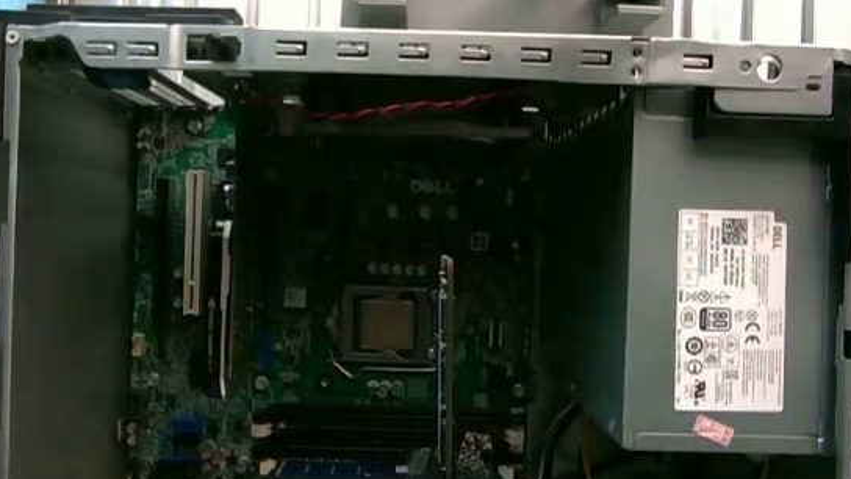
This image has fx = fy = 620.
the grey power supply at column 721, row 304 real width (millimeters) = 137
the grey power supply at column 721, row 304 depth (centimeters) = 24
